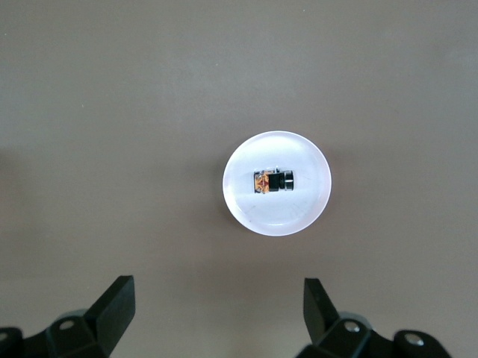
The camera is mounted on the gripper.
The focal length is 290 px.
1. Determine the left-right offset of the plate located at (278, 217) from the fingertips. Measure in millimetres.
82 millimetres to the right.
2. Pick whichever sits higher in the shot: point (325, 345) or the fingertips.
The fingertips.
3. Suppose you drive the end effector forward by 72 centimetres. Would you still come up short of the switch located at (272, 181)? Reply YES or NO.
NO.
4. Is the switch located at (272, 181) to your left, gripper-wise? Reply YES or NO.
NO.
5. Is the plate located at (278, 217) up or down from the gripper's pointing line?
Down.
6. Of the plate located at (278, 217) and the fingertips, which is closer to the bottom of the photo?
The fingertips.
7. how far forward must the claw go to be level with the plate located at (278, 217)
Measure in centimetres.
35.4 centimetres.
